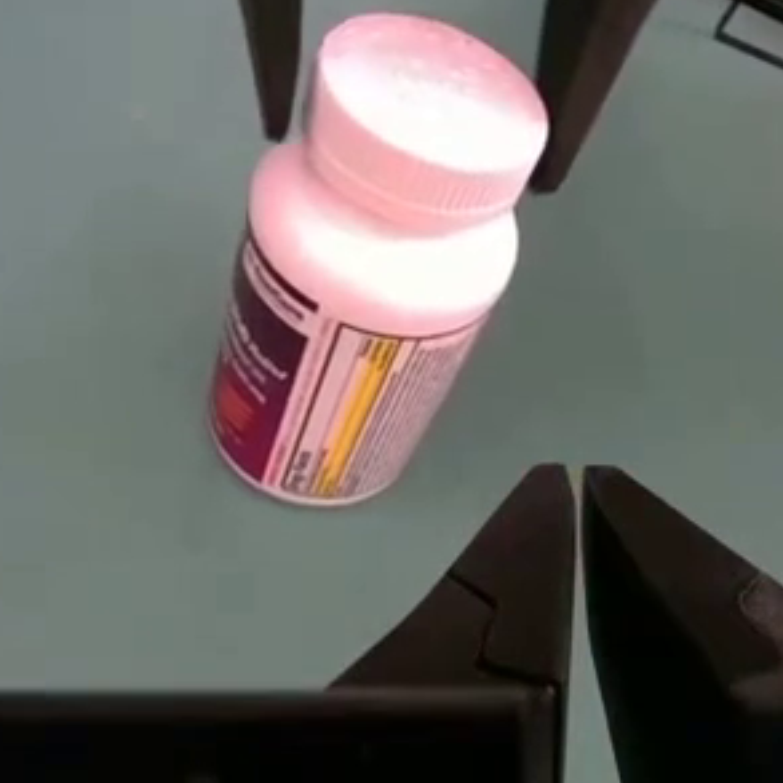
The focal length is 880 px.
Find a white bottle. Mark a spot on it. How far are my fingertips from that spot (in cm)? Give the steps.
Where the fingertips would meet: pixel (595, 517), depth ≈ 10.9 cm
White bottle: pixel (375, 260), depth ≈ 18.3 cm
Ahead = object depth − fingertip depth = 18.3 − 10.9 = 7.4 cm
Right of the fingertips ≈ -3.9 cm
Down from the fingertips ≈ -4.1 cm
Straight-line distance = √(ahead² + right² + down²) = √(7.4² + (-3.9)² + (-4.1)²) = 9.3 cm
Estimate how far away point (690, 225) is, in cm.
42.5
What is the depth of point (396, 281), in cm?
18.5
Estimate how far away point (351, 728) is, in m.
0.035
